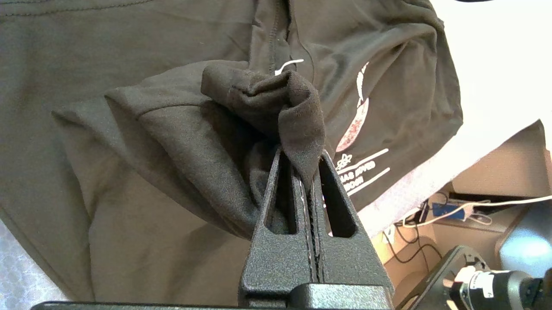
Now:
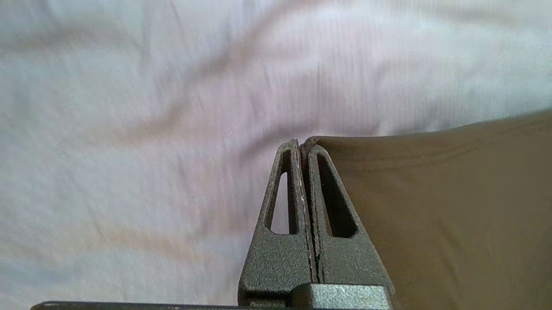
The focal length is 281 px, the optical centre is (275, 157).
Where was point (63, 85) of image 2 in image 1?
out of view
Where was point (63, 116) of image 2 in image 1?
out of view
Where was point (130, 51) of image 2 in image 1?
out of view
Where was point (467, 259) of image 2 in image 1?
[242, 52]
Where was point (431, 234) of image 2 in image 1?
[183, 19]
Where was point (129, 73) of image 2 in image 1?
out of view
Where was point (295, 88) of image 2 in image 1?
out of view
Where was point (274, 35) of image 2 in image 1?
out of view
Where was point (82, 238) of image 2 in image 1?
out of view
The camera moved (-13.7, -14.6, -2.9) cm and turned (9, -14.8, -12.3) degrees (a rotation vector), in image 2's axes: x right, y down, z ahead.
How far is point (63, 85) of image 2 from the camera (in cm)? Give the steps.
Match in image 1: out of view, so can't triangulate
Depth by eye ≈ 17.1 cm
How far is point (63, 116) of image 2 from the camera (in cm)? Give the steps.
Match in image 1: out of view, so can't triangulate
Depth by eye ≈ 16.9 cm
